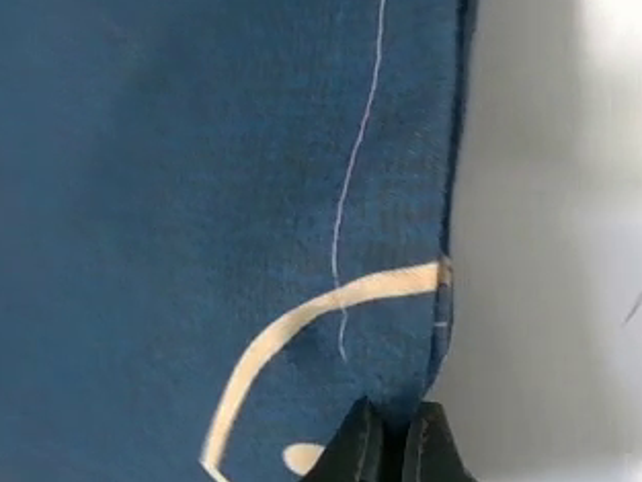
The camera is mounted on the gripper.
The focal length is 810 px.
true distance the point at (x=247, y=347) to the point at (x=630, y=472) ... 0.103 m
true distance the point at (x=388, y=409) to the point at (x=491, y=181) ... 0.073 m
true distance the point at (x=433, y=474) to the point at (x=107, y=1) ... 0.140 m
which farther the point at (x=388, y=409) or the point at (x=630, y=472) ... the point at (x=630, y=472)
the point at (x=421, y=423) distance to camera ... 0.127 m
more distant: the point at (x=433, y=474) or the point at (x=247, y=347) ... the point at (x=247, y=347)
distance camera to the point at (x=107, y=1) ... 0.195 m
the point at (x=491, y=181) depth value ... 0.187 m
